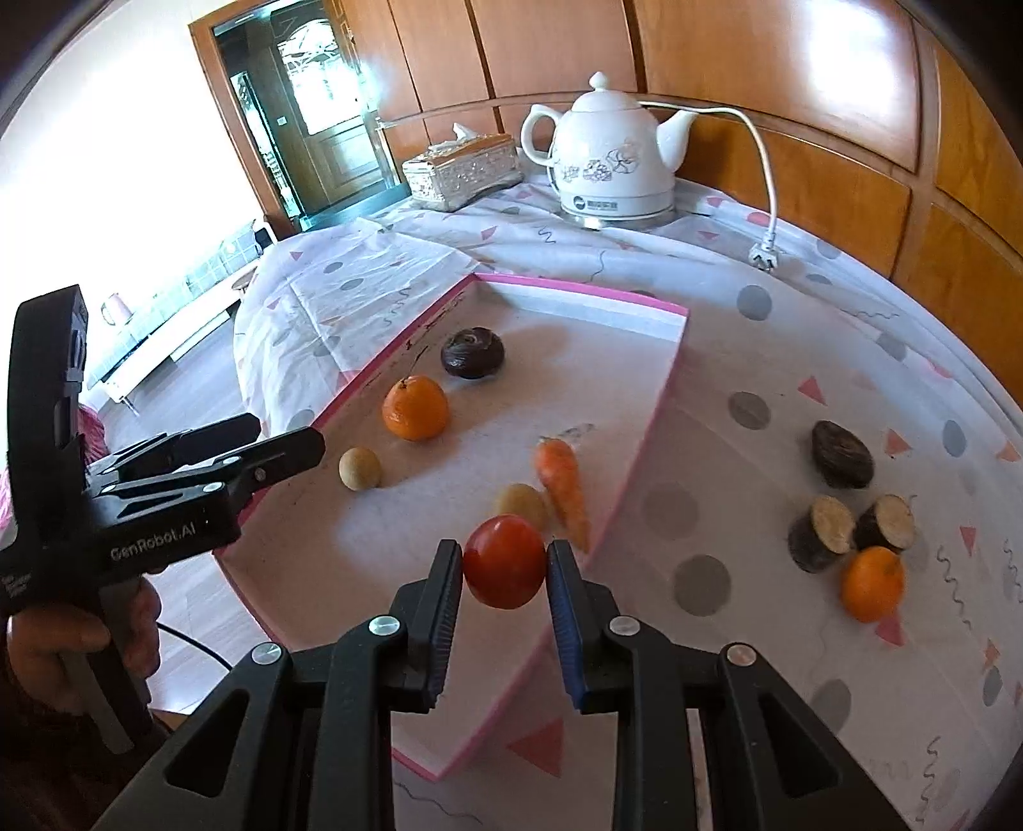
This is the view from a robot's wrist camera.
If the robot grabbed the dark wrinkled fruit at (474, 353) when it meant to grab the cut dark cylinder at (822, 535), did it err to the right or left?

Left

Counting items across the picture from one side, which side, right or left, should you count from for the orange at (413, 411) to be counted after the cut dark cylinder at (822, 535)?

Right

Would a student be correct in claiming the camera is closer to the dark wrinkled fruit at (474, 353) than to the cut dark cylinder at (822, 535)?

No

